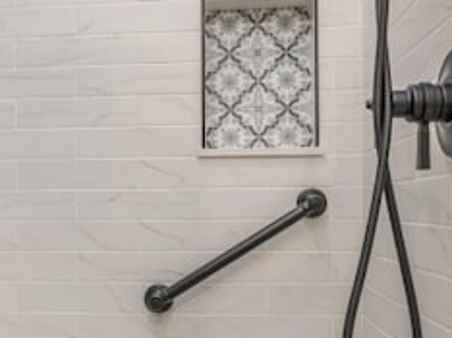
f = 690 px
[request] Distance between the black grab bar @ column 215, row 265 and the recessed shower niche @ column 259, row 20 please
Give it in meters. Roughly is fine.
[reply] ~0.67 meters.
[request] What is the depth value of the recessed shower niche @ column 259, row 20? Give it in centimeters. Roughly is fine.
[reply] ~185 centimeters.
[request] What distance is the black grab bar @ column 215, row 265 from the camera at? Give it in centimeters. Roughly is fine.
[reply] ~169 centimeters.
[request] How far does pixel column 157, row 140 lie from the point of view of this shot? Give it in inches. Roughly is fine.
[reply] ~70 inches.
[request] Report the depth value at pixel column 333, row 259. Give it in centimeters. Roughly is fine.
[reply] ~173 centimeters.
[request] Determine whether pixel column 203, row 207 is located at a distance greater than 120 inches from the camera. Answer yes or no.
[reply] No.
